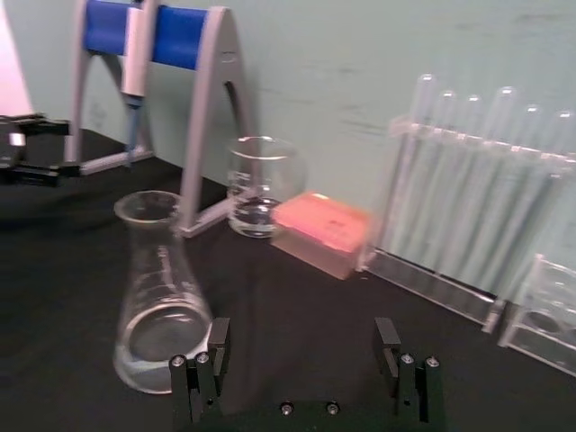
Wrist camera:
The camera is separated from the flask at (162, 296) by 0.253 m.
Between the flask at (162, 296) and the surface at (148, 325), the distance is 0.026 m.
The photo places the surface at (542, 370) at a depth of 0.324 m.
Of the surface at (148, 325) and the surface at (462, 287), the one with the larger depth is the surface at (462, 287).
